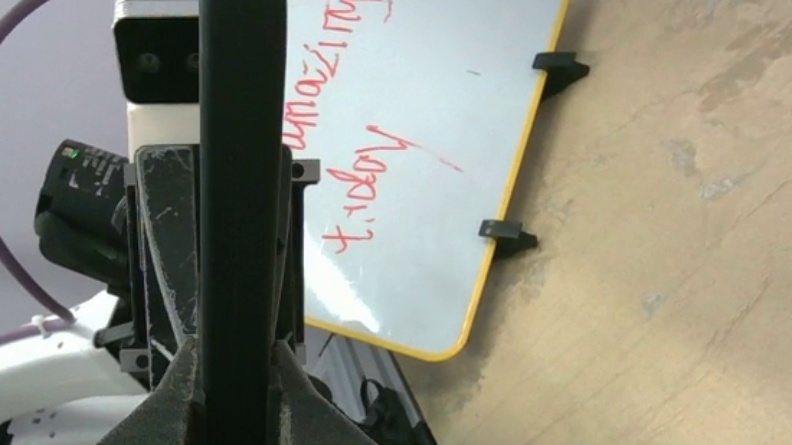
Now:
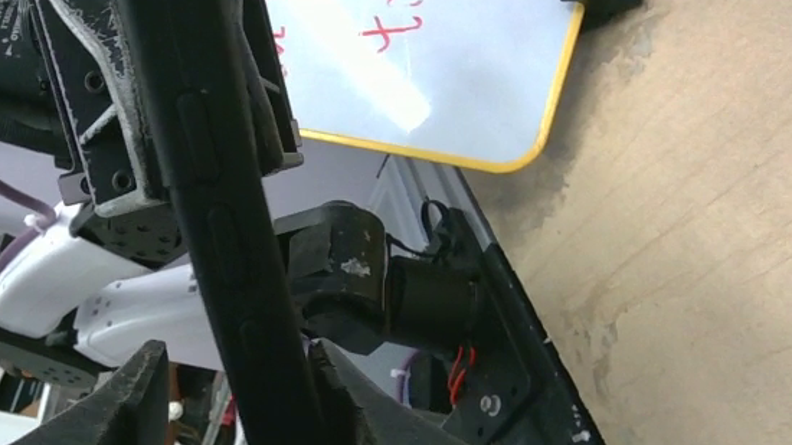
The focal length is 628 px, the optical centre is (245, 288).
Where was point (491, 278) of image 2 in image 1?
out of view
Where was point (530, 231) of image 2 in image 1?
[452, 412]
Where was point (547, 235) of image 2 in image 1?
[467, 417]
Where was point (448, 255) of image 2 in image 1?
[382, 428]
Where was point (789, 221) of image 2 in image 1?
[640, 417]
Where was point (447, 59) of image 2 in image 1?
[391, 266]
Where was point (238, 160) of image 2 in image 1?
moved
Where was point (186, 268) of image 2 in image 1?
hidden
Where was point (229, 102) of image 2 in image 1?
moved
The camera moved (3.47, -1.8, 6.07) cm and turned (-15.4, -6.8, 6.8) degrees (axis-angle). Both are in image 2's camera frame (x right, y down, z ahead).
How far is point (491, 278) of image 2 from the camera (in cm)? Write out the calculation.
In image 1: out of view, so can't triangulate
Depth ≈ 43.4 cm
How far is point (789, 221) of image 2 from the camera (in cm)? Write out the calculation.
In image 1: (640, 417)
Lens distortion: too large to triangulate
Depth ≈ 24.1 cm
